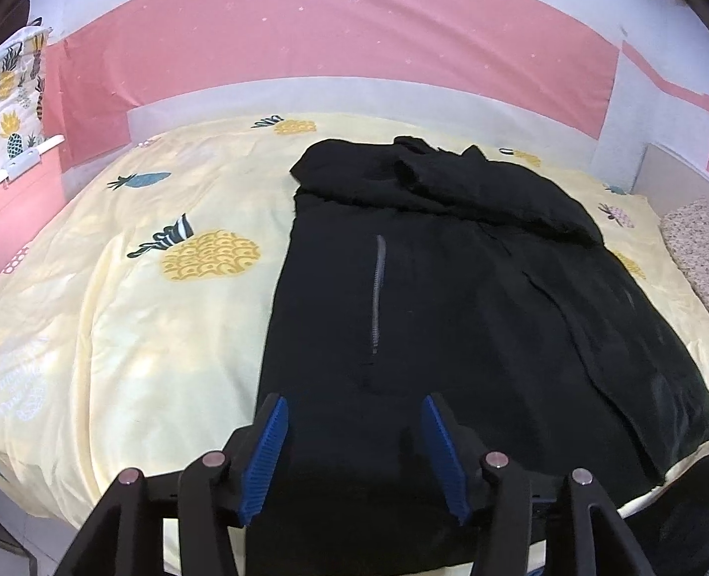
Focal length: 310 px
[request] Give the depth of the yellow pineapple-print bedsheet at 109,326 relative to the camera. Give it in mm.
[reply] The depth is 209 mm.
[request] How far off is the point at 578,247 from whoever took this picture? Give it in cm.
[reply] About 37.9 cm.
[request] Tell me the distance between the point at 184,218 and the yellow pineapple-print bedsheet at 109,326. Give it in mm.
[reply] Looks like 211 mm.
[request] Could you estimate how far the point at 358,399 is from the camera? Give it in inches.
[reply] Its depth is about 6.5 in.
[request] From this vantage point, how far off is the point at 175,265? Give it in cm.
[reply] Its depth is about 28.5 cm.
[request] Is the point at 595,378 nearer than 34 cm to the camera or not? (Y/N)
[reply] Y
